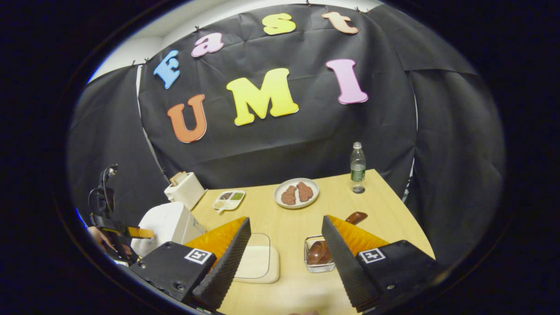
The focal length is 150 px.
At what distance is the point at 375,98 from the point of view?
2.083 feet

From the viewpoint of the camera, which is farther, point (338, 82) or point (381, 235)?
point (338, 82)

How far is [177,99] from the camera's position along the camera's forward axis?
68.4cm

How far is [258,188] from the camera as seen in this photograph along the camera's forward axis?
2.494ft

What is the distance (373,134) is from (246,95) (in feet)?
2.475

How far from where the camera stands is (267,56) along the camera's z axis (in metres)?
0.654

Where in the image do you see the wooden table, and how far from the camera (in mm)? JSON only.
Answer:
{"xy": [292, 214], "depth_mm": 514}

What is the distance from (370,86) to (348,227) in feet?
2.812

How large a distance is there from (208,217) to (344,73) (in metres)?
1.077

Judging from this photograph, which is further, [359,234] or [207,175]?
[207,175]

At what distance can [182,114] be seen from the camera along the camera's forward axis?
0.744m

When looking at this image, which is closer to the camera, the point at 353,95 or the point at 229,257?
the point at 229,257

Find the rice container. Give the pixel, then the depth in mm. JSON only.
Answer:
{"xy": [258, 262], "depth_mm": 310}

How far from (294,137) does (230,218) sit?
54.4 cm

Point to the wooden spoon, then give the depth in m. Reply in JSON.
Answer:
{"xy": [319, 253], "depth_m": 0.255}

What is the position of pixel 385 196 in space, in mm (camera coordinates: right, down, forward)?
(403, 168, 443)

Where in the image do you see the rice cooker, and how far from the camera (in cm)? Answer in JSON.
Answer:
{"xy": [166, 223], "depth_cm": 30.9}

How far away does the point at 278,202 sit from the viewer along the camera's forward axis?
56.4 cm

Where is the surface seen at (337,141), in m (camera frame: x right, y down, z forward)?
(0.306, -0.098, 0.746)

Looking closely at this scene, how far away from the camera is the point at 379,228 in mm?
324

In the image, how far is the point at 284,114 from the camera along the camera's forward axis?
2.448ft

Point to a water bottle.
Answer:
[357,165]
